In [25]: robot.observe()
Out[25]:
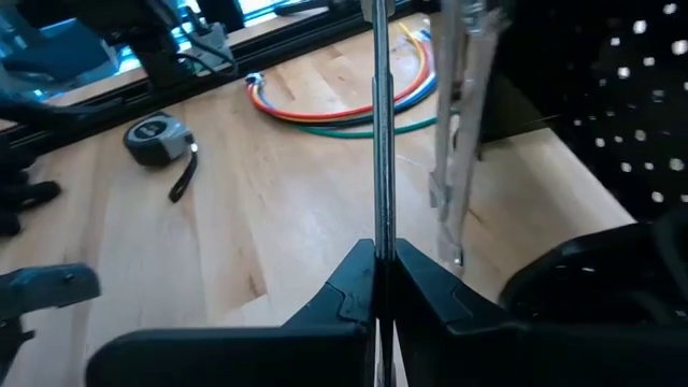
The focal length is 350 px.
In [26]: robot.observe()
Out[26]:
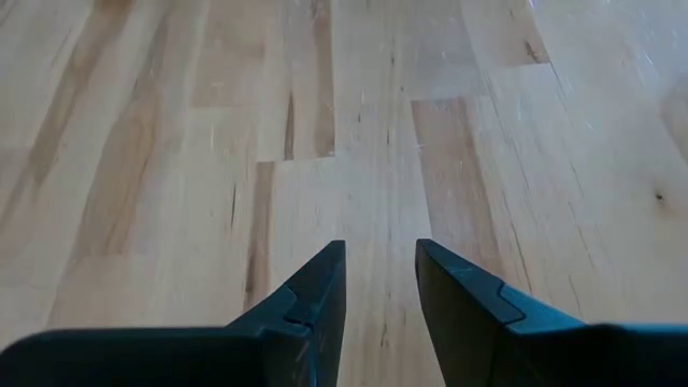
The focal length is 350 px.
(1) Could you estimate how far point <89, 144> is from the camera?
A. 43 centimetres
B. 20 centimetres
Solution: B
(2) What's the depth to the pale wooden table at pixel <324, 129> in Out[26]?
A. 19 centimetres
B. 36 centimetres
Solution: A
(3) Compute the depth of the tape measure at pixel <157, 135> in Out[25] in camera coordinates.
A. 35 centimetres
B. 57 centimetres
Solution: A
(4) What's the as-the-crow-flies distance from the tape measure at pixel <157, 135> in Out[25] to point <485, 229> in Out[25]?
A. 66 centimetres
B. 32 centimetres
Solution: B
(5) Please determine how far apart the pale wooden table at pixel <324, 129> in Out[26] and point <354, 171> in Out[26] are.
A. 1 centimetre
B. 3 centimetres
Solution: B
